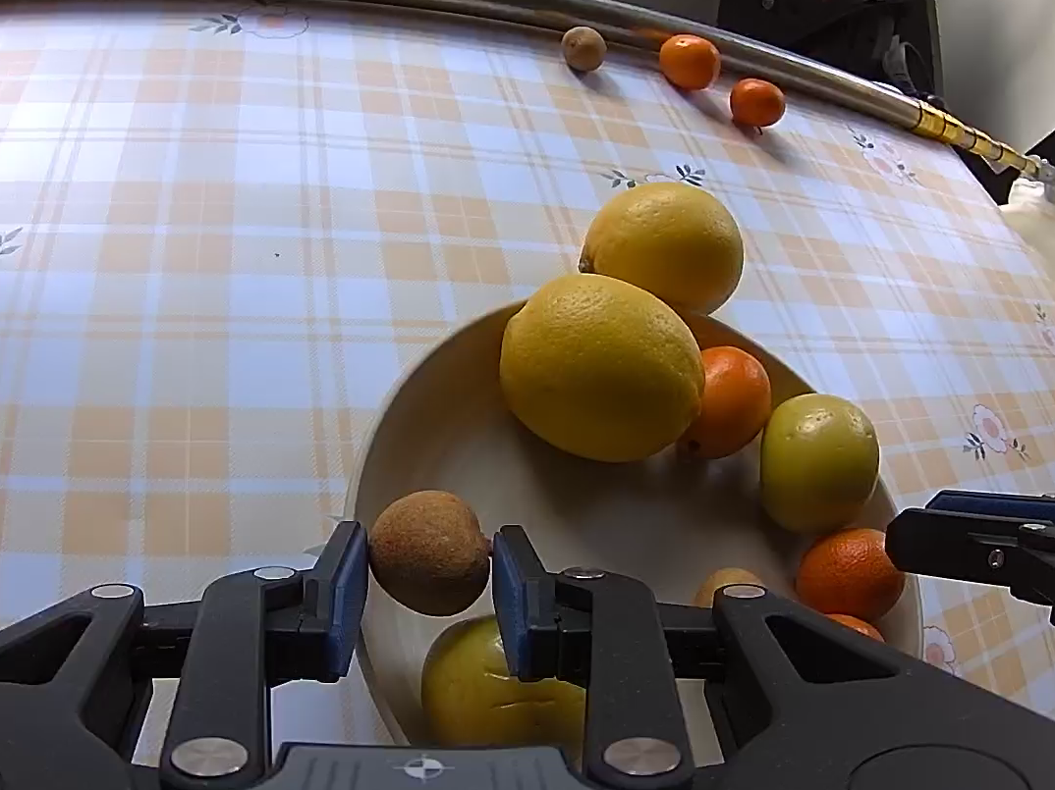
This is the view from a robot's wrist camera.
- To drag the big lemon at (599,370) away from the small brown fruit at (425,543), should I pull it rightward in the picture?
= yes
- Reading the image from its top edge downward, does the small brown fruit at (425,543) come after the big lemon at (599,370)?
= yes
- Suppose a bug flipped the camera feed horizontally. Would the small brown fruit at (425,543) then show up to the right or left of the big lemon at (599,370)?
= right
